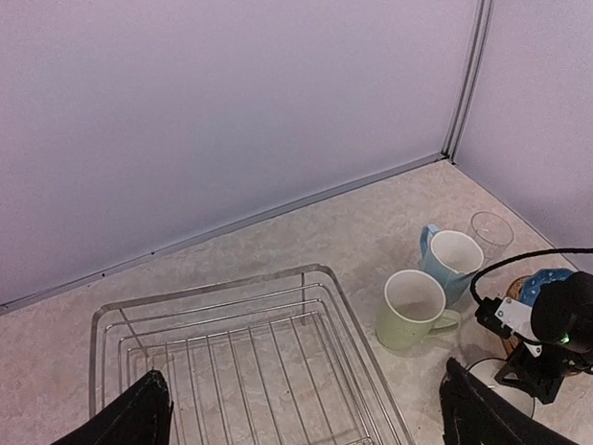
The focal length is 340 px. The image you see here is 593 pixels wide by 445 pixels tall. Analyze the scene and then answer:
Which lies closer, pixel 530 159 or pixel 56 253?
pixel 56 253

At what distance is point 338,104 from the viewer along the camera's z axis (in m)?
0.601

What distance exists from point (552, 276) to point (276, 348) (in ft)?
1.558

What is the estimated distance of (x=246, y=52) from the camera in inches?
17.75

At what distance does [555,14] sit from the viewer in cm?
46.2

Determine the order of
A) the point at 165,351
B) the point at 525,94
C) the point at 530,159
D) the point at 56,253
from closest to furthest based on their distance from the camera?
the point at 165,351 → the point at 56,253 → the point at 525,94 → the point at 530,159

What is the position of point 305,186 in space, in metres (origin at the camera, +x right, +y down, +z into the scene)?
(0.018, -0.073, 0.692)

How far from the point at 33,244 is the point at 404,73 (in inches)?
30.12

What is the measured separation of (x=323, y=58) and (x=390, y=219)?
329 millimetres

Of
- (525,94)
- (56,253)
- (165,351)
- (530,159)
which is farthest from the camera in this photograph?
(530,159)

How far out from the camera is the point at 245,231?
2.021 feet

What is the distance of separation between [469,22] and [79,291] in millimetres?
981

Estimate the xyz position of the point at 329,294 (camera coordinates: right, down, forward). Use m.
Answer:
(0.050, 0.112, 0.517)

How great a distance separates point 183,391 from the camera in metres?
0.396

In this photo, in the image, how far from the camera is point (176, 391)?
395 mm

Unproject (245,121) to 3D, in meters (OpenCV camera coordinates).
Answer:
(-0.082, -0.163, 0.528)

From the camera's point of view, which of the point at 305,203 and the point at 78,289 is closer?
the point at 78,289

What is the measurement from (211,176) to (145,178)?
4.50 inches

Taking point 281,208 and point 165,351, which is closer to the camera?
point 165,351

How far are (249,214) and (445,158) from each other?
1.900 feet

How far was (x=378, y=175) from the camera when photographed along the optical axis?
2.535ft

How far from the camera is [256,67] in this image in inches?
18.65

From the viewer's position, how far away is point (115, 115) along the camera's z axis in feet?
1.334
